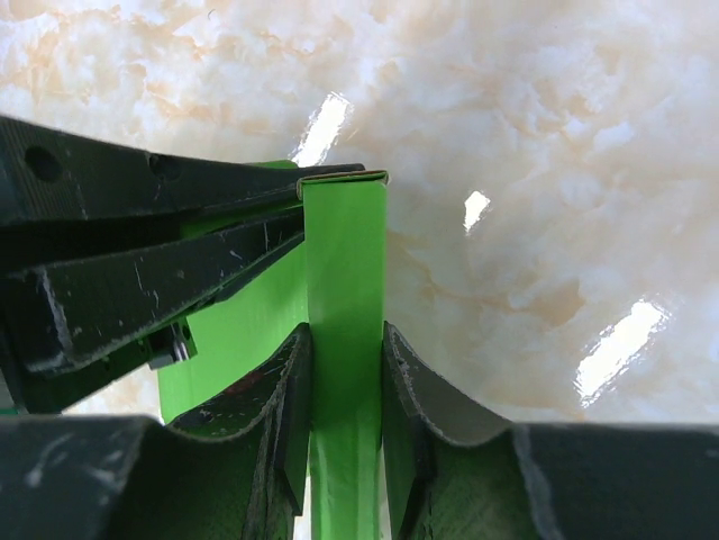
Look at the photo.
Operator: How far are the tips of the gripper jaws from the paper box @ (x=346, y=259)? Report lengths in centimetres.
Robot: 3.7 cm
